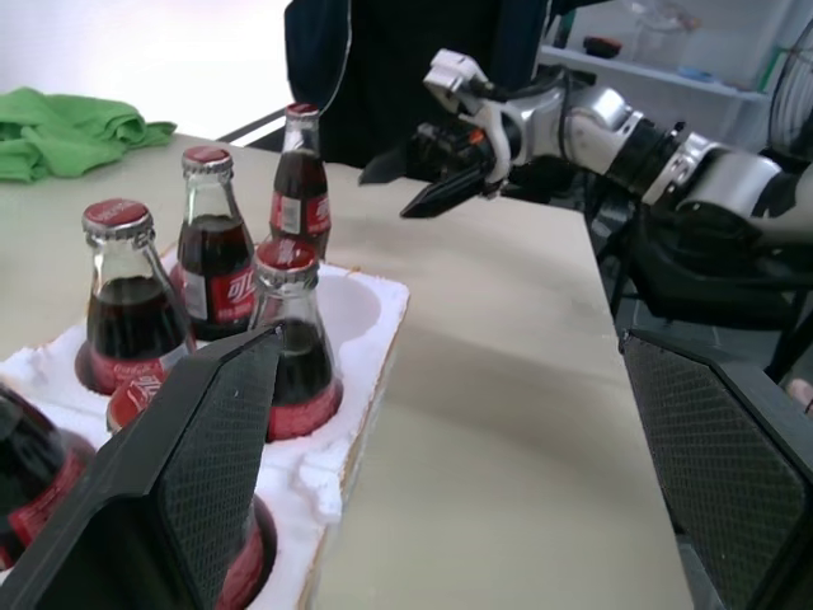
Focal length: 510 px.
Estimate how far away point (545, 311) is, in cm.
53.0
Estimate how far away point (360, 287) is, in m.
0.349
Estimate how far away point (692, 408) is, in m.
0.078
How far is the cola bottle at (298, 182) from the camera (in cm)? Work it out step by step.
Physical size ≈ 4.4 cm
Endpoints: (275, 182), (327, 182)
Size in the image = 327 - 275 = 52 px
Depth = focal length * physical size / size in the image = 510 * 4.4 / 52 = 43.2 cm
